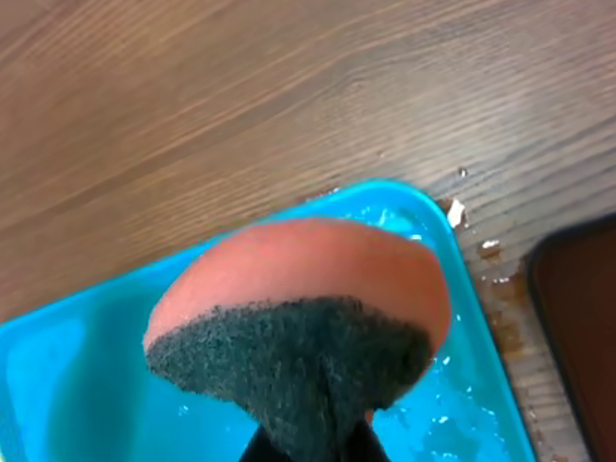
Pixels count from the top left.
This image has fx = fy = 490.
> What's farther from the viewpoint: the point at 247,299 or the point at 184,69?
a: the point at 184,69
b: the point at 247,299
a
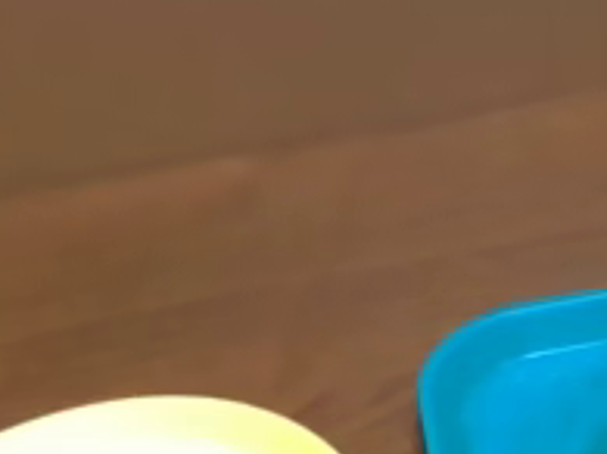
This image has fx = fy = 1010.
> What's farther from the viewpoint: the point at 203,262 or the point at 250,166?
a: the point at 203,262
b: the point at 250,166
b
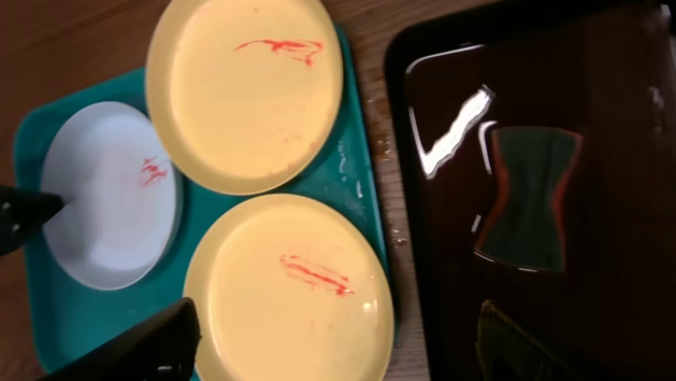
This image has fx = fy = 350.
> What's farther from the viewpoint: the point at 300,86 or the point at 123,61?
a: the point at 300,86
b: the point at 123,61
b
